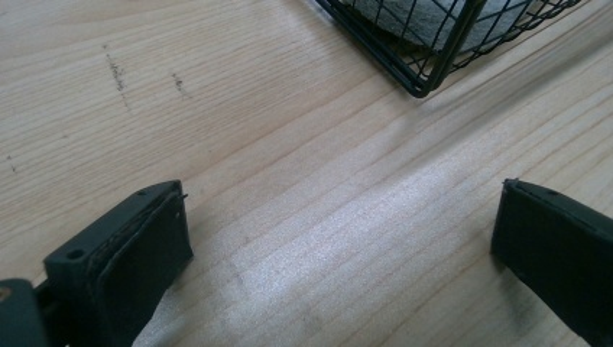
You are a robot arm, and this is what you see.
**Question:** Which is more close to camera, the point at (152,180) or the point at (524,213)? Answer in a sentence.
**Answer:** Of the point at (524,213) and the point at (152,180), the one nearer the lens is the point at (524,213).

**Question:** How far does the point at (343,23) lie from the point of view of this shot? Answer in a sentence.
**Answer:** In this image, the depth of the point at (343,23) is roughly 13.4 centimeters.

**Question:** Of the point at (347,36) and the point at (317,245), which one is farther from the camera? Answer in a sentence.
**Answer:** Comparing the point at (317,245) with the point at (347,36), the object at greater depth is the point at (347,36).

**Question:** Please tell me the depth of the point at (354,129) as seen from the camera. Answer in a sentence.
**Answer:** The point at (354,129) sits 11.8 centimeters from the camera.

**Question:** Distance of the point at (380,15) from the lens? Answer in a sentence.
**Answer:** The point at (380,15) appears at a camera distance of 12.7 centimeters.

